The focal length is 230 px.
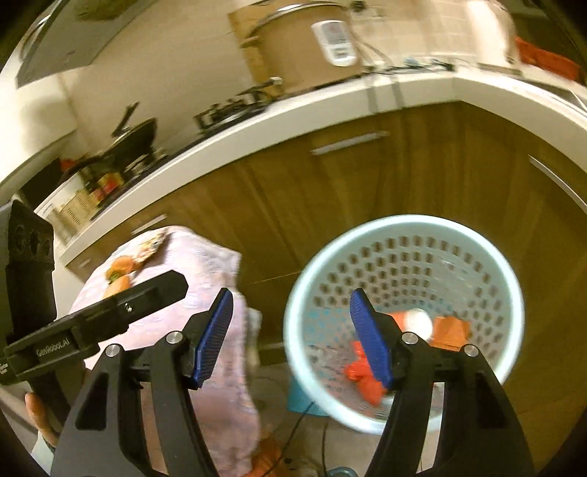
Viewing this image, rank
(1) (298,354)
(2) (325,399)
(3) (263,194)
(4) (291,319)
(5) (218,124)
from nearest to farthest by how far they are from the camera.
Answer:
(2) (325,399), (1) (298,354), (4) (291,319), (3) (263,194), (5) (218,124)

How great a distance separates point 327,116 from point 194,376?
37.6 cm

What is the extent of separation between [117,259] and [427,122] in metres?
0.675

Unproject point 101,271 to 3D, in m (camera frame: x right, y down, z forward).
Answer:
(-0.513, 0.087, 0.434)

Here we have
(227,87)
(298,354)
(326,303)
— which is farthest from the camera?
(227,87)

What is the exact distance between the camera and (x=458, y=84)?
0.826ft

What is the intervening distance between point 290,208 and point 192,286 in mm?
268

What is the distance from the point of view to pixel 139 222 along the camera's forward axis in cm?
48.1

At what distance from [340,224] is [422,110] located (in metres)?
0.303

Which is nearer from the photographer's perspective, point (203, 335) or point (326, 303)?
point (203, 335)

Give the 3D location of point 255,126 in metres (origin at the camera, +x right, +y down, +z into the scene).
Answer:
(-0.064, -0.188, 0.341)

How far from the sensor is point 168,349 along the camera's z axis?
66 mm

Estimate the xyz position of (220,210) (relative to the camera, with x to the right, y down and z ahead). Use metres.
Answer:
(-0.159, -0.062, 0.469)

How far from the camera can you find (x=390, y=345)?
0.072 metres

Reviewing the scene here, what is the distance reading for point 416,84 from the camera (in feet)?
0.899

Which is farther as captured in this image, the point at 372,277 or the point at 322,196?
the point at 322,196

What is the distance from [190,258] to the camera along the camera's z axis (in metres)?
0.314

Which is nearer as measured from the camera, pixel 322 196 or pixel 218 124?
pixel 322 196

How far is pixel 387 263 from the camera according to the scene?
1.075ft

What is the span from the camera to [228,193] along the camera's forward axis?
442 mm

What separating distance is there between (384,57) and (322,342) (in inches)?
39.68

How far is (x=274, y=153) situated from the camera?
38.6 centimetres

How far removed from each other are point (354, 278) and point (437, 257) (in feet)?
0.429
